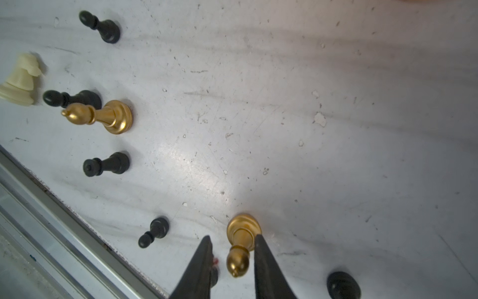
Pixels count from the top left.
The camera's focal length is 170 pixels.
Query: how far left-right is the metal rail at pixel (51, 220) relative to the hand
(Unit: centimetres)
Result: Left by 18.5 centimetres
Query: By how much, and which way, is the gold bishop at pixel (103, 116) off to the side of the gripper in centimetres?
Result: Left by 9.5 centimetres
Query: What forward advance puts the fingertips level with the metal rail at pixel (51, 220) in centimetres?
Result: Roughly 5.8 centimetres
Query: From the wrist camera's point of view, how high or low is the gold bishop at pixel (103, 116) relative to the gripper's aim in centimetres?
Result: Up by 5.3 centimetres
Query: How far does the arm still need to advance before the fingertips are even with the gold bishop at pixel (103, 116) in centimetres?
Result: Roughly 5.5 centimetres
